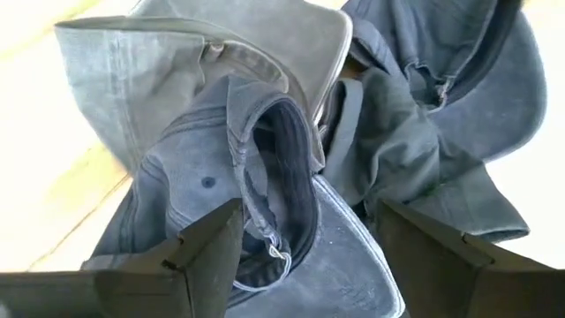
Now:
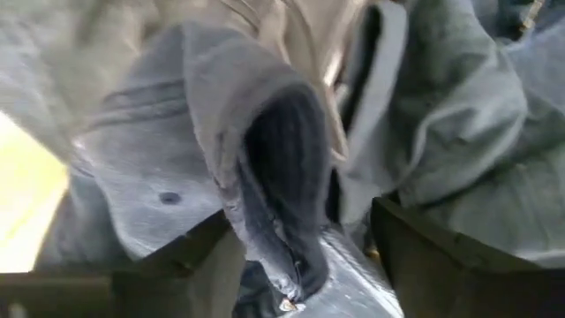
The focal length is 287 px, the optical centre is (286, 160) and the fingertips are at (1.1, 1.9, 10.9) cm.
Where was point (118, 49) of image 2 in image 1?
[175, 98]
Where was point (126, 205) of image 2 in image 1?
[179, 186]
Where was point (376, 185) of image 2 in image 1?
[348, 197]
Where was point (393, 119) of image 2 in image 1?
[358, 153]
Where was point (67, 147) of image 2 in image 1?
[131, 162]
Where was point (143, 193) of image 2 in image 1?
[192, 178]
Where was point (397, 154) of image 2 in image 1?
[361, 176]
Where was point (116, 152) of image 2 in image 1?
[180, 149]
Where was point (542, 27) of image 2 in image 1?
[453, 99]
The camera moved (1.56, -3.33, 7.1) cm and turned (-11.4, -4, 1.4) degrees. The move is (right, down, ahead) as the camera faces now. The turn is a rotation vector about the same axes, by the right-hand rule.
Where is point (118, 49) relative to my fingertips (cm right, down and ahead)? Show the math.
Match in image 1: (175, 98)
Lens distortion: small
Corrected for the turn = (175, 98) rotated by (11.4, 4, -1.4) degrees = (189, 40)
Parallax in x = 189 − 118 = 71 px
Pixels from centre = 189 − 286 = -97 px
Depth = (focal length × move right − pixels from centre × move ahead) / parallax = (287 × 1.56 − (-97) × 7.1) / 71 = (447.72 − (-688.7)) / 71 = 1136.42 / 71 = 16.0 cm
Right of the camera ≈ -9.5 cm
Down from the camera ≈ -6.3 cm
From the fingertips = (right, down, depth) − fingertips = (-9.5, -6.3, 16.0) − (1.1, 1.9, 10.9) = (-10.6, -8.2, 5.1) cm
Would the fingertips close on that exact spot? no
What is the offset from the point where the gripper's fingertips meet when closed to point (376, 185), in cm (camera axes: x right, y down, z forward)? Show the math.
Match in image 1: (348, 197)
Lens distortion: small
Corrected for the turn = (348, 197) rotated by (11.4, 4, -1.4) degrees = (369, 138)
Parallax in y = 138 − 185 = -47 px
Pixels from centre = 138 − 160 = -22 px
Depth = (focal length × move down − pixels from centre × move ahead) / parallax = (287 × (-3.33) − (-22) × 7.1) / (-47) = (-955.71 − (-156.2)) / (-47) = -799.51 / (-47) = 17.0 cm
Right of the camera = (x − centre x) × depth / focal length = (376 − 286) × 17.0 / 287 = 5.3 cm
Down from the camera = (y − centre y) × depth / focal length = (185 − 160) × 17.0 / 287 = 1.5 cm
From the fingertips = (right, down, depth) − fingertips = (5.3, 1.5, 17.0) − (1.1, 1.9, 10.9) = (4.2, -0.4, 6.1) cm
Would the fingertips close on that exact spot? no
